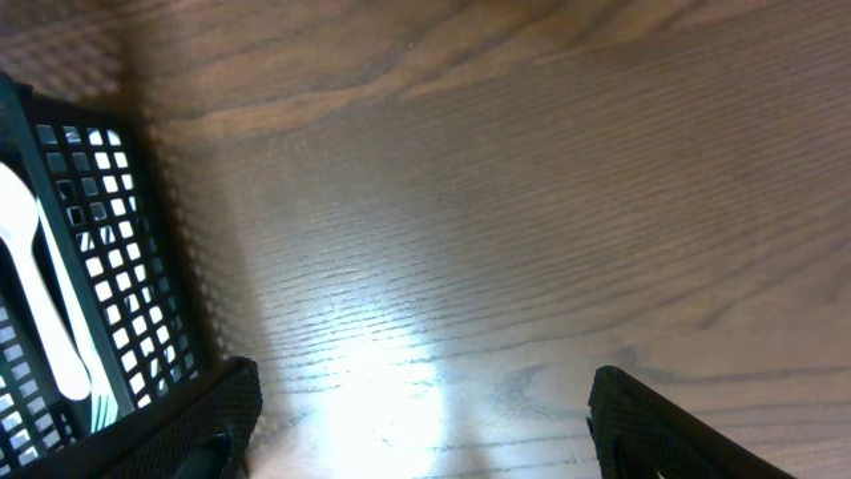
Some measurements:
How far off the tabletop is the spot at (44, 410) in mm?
23

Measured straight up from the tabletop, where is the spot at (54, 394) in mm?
15

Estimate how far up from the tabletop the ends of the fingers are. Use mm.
170

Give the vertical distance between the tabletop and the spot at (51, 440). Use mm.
26

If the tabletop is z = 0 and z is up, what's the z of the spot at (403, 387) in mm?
0

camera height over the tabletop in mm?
255

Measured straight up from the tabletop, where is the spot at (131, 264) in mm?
46

